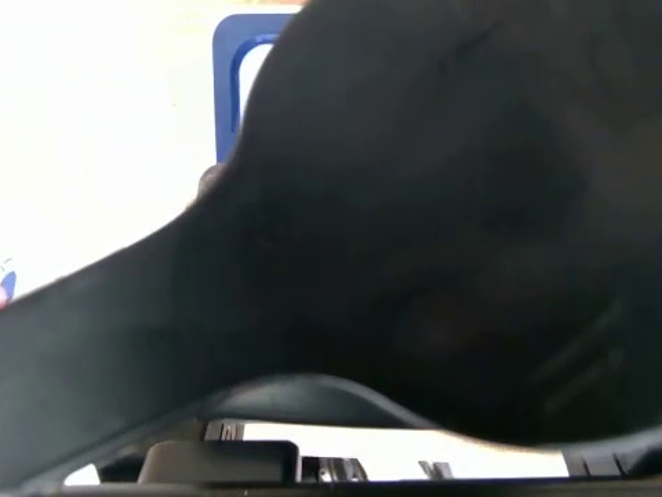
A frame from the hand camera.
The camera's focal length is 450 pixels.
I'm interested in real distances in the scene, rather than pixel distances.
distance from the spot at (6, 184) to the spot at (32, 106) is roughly 1.9 inches
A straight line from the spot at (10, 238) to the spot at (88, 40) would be 4.9 inches long.
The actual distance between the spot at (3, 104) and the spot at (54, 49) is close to 1.8 inches.
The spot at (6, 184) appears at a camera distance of 10.5 inches.
